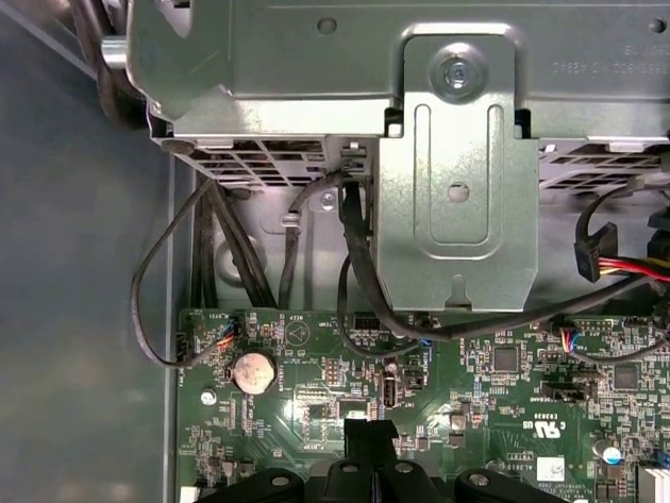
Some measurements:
larger camera distance the point at (15, 262) or the point at (202, 257): The point at (202, 257)
the grey metal drive cage @ (453, 187) distance from lens: 5.0 inches
viewer distance to the point at (597, 350): 8.0 inches
